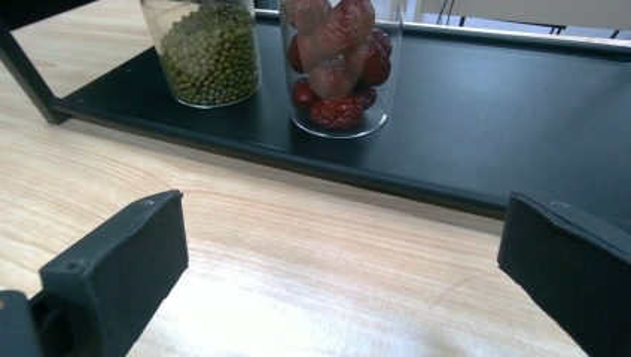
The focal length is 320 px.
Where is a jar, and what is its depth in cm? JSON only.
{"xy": [200, 29], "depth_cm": 17.8}
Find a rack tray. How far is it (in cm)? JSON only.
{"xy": [509, 122], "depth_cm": 19.1}
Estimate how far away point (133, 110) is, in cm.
21.0
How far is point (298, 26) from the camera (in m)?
0.153
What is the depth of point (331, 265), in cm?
13.6
